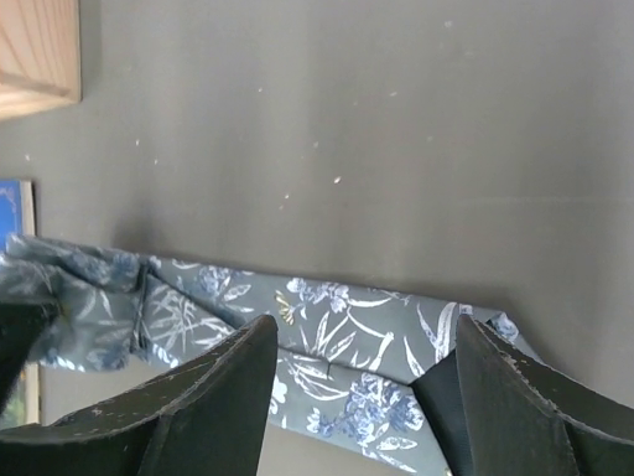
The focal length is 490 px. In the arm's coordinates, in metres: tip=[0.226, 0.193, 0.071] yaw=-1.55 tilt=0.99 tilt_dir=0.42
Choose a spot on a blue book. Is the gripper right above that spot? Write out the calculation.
Blue book: pixel (8, 198)
Where the gripper would land: (435, 310)
Offset right in the picture ≈ -0.334 m
Offset up in the picture ≈ 0.065 m
Picture right, in the arm's axes = (cos(yaw), sin(yaw)) = (cos(-1.55), sin(-1.55)) = (0.021, -1.000)
Picture up, in the arm's axes = (-sin(yaw), cos(yaw)) = (1.000, 0.021)
Move = offset right × picture right + offset up × picture up = -0.334 × (0.021, -1.000) + 0.065 × (1.000, 0.021) = (0.058, 0.335) m
Goal = tip + move = (0.226, 0.193) + (0.058, 0.335) = (0.284, 0.528) m
Length of the move = √(0.058² + 0.335²) = 0.340 m
Lined up (within 0.02 m)? 0.340 ≥ 0.02, so no
